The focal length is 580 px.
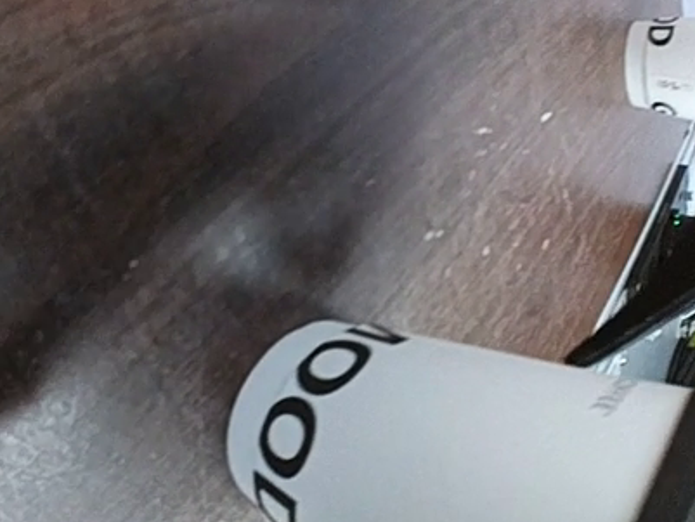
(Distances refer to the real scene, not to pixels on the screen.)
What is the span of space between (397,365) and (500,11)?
0.15 metres

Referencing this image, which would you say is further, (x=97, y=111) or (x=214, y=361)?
(x=214, y=361)

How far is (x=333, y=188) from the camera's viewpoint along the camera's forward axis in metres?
0.16

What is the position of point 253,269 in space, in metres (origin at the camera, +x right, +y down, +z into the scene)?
(-0.024, 0.002, 0.146)

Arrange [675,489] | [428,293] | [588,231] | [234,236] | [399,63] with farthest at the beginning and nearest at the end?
[588,231]
[428,293]
[399,63]
[234,236]
[675,489]

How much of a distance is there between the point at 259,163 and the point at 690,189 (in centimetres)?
62.2

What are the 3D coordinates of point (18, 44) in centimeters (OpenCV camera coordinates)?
(-6.0, -4.0, 9.1)

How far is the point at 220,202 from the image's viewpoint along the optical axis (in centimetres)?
13.4

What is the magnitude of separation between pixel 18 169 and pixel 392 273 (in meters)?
0.12

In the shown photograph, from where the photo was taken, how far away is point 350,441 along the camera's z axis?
4.70 inches

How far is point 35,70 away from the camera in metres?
0.10

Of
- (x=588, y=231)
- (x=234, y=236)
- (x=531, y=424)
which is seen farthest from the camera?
(x=588, y=231)

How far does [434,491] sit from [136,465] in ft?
0.24

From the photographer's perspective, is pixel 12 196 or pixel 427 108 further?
pixel 427 108

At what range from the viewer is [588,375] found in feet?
0.37

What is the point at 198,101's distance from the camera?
4.87 inches

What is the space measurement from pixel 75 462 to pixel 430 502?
78 mm

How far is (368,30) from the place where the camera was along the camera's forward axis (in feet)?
0.52

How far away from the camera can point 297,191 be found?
15.1cm

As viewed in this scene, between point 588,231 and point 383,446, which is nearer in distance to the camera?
point 383,446

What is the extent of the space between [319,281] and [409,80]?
7.0 centimetres

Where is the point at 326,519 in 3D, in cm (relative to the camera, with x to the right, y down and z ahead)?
(-0.4, 5.5, 11.7)

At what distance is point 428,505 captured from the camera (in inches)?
3.97
